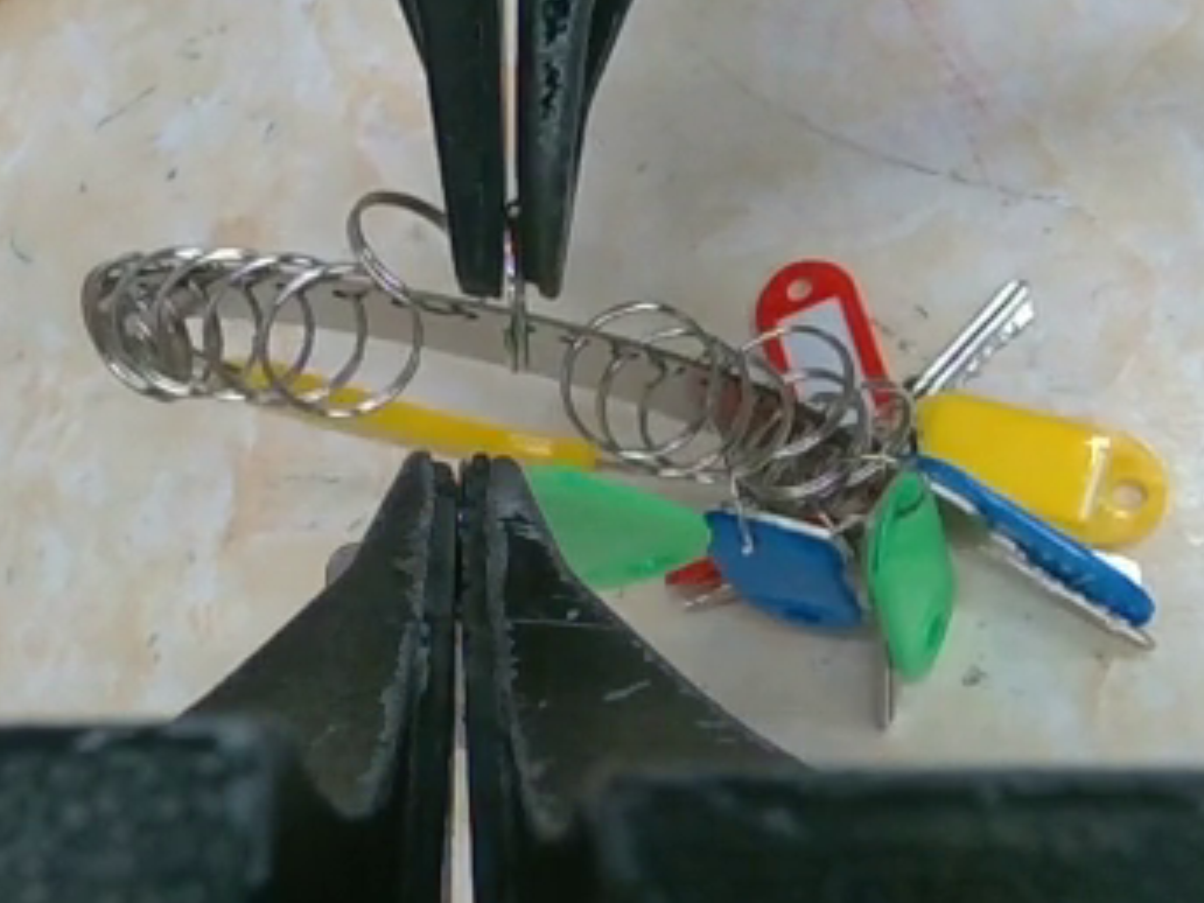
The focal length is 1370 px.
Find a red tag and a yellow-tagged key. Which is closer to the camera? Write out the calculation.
Red tag: at (810, 299), depth ≈ 29.0 cm
Yellow-tagged key: at (1083, 477), depth ≈ 24.7 cm
Depths: 24.7 < 29.0
Closer to the camera: yellow-tagged key
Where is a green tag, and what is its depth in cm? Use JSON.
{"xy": [904, 547], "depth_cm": 22.7}
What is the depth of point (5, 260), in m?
0.423
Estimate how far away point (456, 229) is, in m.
0.175
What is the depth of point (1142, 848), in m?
0.032
